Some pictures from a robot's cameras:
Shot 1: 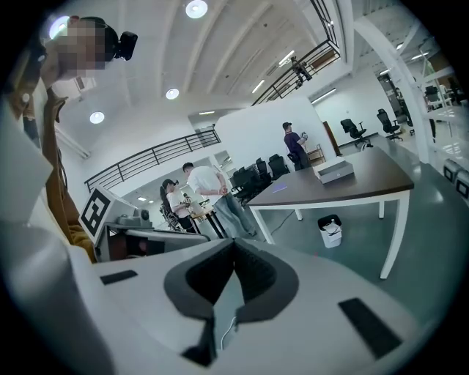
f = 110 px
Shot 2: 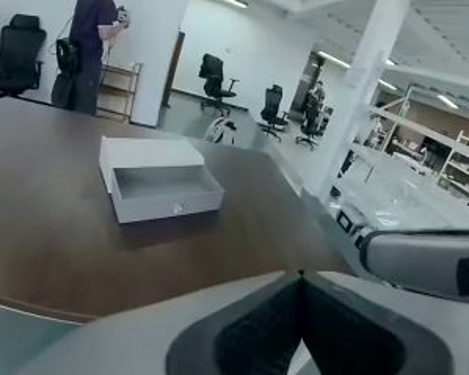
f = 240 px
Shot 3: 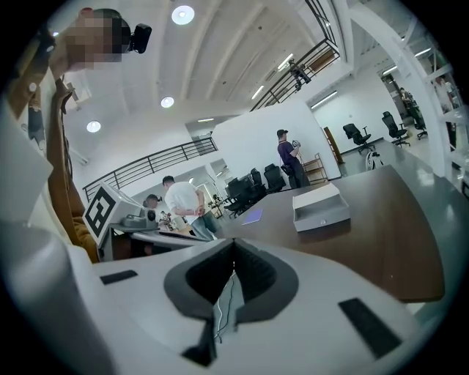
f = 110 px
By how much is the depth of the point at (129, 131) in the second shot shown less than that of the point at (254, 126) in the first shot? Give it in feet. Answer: 9ft.
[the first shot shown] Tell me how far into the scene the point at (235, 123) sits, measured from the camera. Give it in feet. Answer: 14ft.
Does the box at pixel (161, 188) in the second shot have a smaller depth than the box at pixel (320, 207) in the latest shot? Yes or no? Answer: No.
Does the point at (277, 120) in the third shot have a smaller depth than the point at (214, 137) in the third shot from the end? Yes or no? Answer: Yes.
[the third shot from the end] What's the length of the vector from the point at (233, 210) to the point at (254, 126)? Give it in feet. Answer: 10ft.
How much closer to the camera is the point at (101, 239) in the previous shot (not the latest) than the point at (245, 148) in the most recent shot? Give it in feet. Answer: 12ft.
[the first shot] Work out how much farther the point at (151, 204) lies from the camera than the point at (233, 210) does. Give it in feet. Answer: 12ft.
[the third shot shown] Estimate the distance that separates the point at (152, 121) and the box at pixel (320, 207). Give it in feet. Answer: 21ft.
